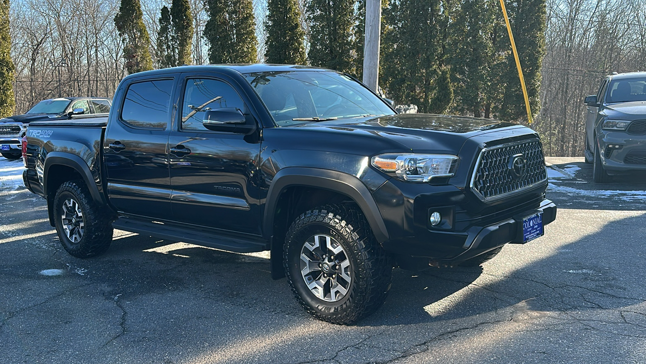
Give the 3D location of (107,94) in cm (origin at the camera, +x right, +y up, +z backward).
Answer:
(-1409, 571, -3770)

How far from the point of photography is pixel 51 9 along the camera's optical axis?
38867 mm

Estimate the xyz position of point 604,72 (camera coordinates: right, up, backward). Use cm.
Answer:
(1561, 608, -3215)

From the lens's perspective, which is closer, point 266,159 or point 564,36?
point 266,159

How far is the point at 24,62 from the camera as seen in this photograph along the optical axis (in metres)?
41.1

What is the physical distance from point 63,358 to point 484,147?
3.09 meters

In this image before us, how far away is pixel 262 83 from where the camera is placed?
490 centimetres

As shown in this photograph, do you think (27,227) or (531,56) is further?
(531,56)

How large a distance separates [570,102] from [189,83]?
38573 mm

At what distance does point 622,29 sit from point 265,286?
38.1 m

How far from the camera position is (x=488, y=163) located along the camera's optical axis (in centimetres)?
399

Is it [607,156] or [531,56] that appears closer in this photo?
[607,156]

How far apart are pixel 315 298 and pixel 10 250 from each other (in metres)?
4.18

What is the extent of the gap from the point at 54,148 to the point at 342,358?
430 cm

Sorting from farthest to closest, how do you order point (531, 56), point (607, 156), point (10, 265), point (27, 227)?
point (531, 56)
point (607, 156)
point (27, 227)
point (10, 265)

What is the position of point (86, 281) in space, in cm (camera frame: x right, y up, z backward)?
(-219, -92, -534)

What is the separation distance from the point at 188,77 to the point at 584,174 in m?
8.84

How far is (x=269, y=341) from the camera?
391cm

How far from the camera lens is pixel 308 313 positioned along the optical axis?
4377mm

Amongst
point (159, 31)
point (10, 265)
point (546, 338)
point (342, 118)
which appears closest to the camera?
point (546, 338)

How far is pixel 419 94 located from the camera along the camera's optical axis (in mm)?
19246

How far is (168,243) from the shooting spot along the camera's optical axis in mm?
6833

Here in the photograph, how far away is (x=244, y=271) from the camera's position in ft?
18.3
